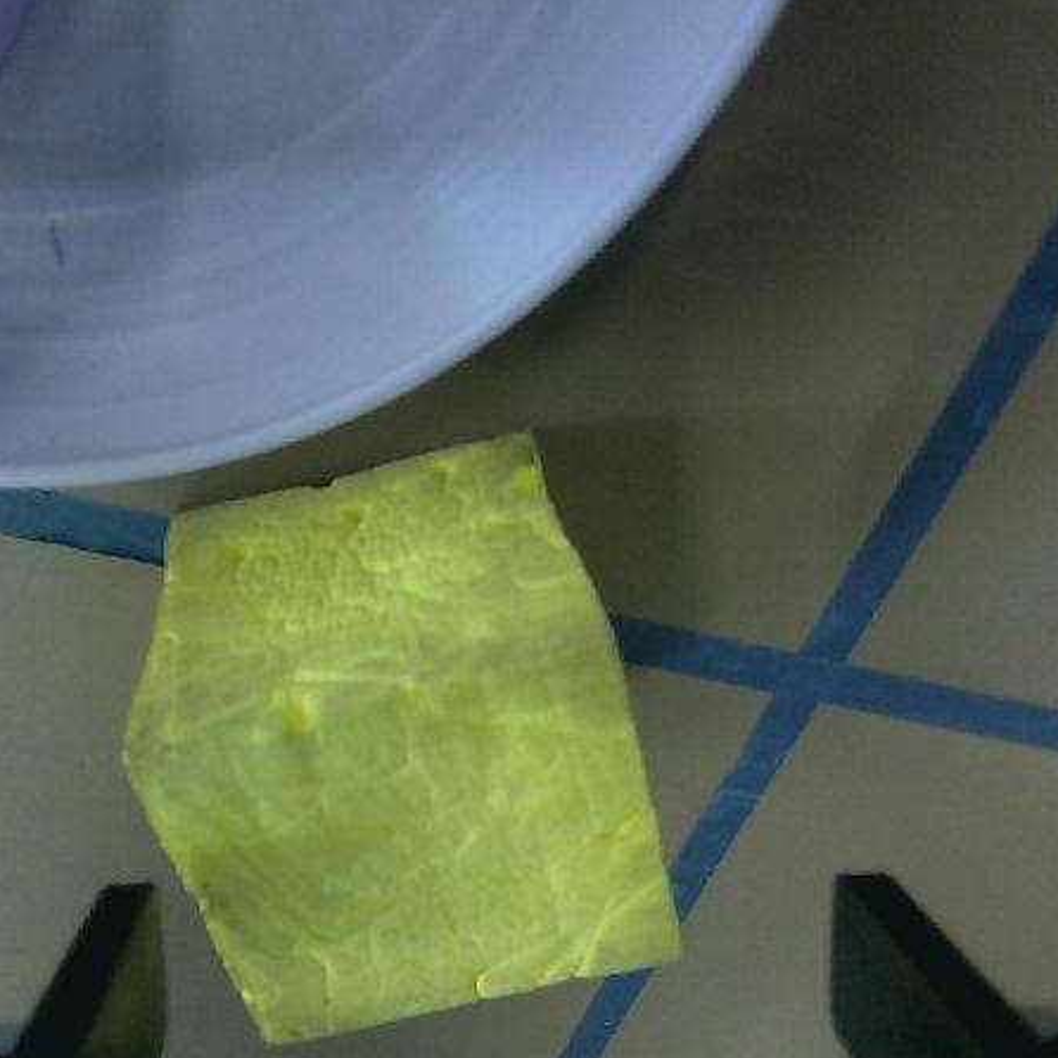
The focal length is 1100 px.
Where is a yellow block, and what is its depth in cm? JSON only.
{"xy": [387, 767], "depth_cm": 13.5}
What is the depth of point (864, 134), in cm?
15.8
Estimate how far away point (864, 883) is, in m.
0.138
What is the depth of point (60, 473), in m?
0.144
